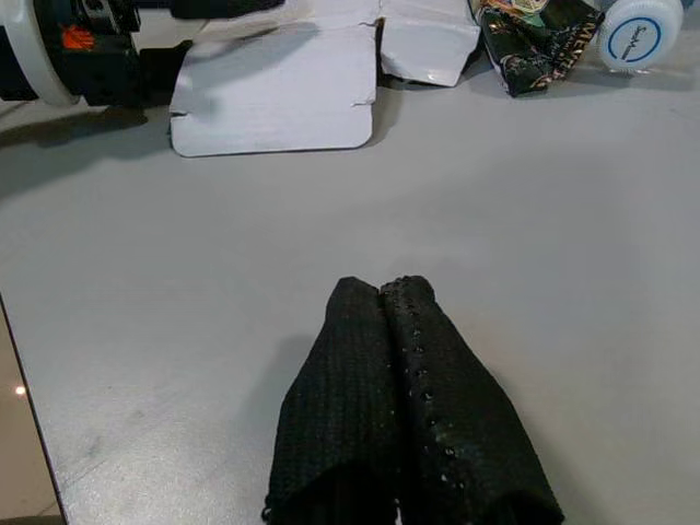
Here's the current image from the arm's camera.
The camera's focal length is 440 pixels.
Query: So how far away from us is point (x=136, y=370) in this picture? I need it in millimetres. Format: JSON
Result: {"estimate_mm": 131}
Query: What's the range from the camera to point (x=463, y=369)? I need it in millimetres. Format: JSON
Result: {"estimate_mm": 67}
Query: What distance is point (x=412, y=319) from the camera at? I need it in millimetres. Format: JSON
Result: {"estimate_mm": 75}
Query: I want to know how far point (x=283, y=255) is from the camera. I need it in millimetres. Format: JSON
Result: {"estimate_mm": 154}
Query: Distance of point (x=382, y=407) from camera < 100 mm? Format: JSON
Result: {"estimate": true}
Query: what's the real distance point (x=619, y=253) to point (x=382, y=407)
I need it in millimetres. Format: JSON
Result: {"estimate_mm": 116}
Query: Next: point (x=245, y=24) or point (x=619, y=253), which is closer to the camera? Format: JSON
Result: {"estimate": "point (x=619, y=253)"}
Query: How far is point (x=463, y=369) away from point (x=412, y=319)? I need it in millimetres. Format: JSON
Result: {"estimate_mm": 12}
